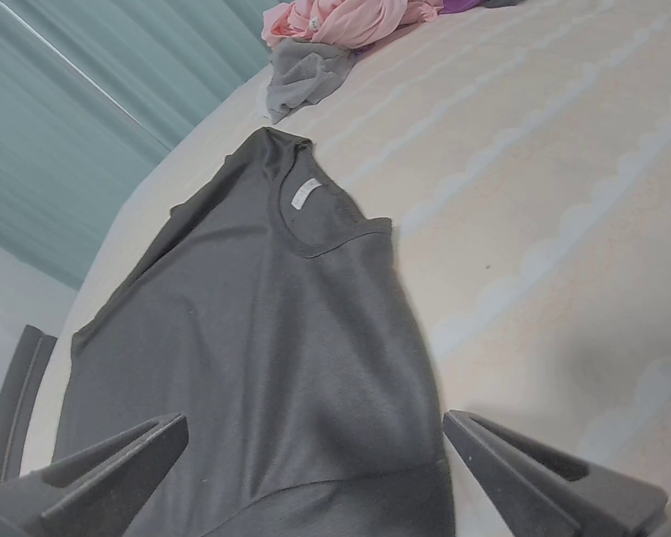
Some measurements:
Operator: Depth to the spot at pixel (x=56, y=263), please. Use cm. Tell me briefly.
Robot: The distance from the camera to the spot at pixel (x=56, y=263) is 162.2 cm.
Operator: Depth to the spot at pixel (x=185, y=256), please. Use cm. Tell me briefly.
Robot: The distance from the camera to the spot at pixel (x=185, y=256) is 32.8 cm.
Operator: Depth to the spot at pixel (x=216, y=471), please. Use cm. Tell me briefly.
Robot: The distance from the camera to the spot at pixel (x=216, y=471) is 13.6 cm.
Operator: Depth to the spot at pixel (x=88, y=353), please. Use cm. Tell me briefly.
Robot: The distance from the camera to the spot at pixel (x=88, y=353) is 38.2 cm.
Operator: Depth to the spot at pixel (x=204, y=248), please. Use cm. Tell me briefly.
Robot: The distance from the camera to the spot at pixel (x=204, y=248) is 30.8 cm.
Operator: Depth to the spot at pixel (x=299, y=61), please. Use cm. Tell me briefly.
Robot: The distance from the camera to the spot at pixel (x=299, y=61) is 37.7 cm.
